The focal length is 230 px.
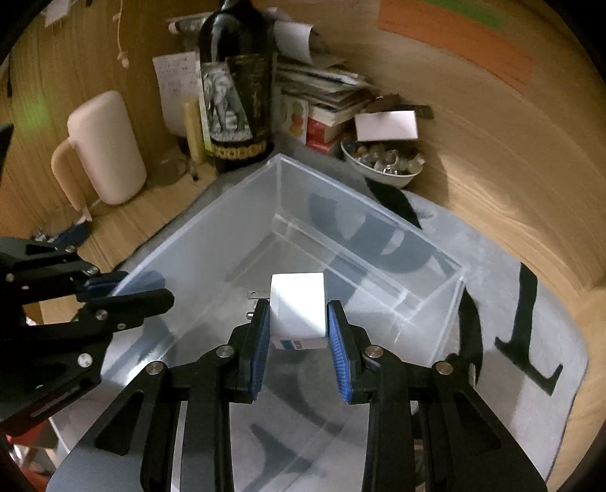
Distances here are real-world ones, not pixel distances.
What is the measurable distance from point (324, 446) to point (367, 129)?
30.6cm

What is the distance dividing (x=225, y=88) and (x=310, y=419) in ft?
0.910

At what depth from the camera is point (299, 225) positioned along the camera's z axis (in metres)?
0.212

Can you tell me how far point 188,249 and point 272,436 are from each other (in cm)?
14.1

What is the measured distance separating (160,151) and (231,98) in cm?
22.7

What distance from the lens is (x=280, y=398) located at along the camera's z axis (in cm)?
14.2

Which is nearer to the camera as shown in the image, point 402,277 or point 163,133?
point 402,277

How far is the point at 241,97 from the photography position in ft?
0.578

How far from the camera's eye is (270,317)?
11.5 cm

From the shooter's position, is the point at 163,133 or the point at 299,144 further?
the point at 163,133

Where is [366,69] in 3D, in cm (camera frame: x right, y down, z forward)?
(9.4, -25.0, 23.8)

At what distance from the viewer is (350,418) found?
0.441 feet

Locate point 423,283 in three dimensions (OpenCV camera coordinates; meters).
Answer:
(0.096, 0.025, 0.159)

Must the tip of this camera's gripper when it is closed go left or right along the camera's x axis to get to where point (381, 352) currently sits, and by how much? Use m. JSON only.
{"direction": "right", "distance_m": 0.030}

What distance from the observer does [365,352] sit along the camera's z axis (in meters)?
0.079

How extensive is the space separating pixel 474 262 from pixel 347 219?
182 mm

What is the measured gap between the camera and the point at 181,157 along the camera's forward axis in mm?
321

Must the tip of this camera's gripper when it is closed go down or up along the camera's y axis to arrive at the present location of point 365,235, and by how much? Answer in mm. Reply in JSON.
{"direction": "up", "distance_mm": 48}

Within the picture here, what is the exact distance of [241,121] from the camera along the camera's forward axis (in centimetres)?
19.7

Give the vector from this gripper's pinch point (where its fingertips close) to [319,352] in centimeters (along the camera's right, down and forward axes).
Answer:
(1.5, 4.0, 3.4)

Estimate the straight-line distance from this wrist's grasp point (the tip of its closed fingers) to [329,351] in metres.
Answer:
0.057

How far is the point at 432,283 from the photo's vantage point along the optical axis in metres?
0.152

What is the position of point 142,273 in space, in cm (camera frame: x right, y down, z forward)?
(-8.8, 1.2, 11.2)

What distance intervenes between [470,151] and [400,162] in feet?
0.379

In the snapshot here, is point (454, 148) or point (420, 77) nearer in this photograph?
point (420, 77)

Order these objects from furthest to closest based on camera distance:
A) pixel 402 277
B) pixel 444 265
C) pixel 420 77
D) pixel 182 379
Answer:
1. pixel 420 77
2. pixel 402 277
3. pixel 444 265
4. pixel 182 379

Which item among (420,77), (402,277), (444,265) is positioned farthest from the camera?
(420,77)
